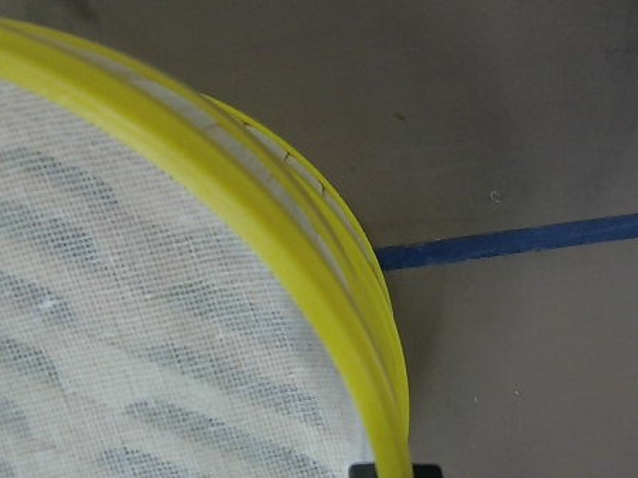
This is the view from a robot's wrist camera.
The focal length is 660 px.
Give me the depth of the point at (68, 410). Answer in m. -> approx. 0.166 meters
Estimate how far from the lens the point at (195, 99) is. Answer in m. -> approx. 0.141 meters
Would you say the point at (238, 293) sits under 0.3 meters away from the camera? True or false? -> true
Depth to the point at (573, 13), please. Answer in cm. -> approx. 24.6 centimeters
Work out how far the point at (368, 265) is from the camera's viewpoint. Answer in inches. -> approx. 9.7 inches
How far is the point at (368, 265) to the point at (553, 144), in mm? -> approx. 87 millimeters
